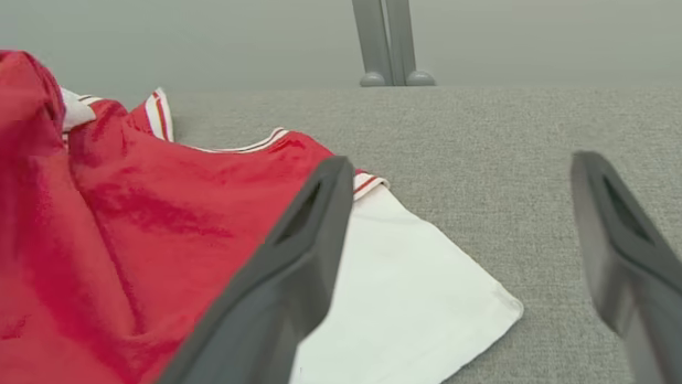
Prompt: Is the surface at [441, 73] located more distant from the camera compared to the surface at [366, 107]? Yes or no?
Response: yes

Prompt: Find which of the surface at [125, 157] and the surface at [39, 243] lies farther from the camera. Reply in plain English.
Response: The surface at [125, 157] is the farther one.

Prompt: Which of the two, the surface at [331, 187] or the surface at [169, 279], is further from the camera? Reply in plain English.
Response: I'd go with the surface at [169, 279].

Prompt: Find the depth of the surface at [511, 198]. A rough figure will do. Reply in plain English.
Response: The depth is 31 centimeters.

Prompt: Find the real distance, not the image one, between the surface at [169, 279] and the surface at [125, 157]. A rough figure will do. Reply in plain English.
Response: About 11 centimeters, straight-line.

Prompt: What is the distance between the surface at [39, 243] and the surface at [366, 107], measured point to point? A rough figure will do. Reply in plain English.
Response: About 23 centimeters, straight-line.

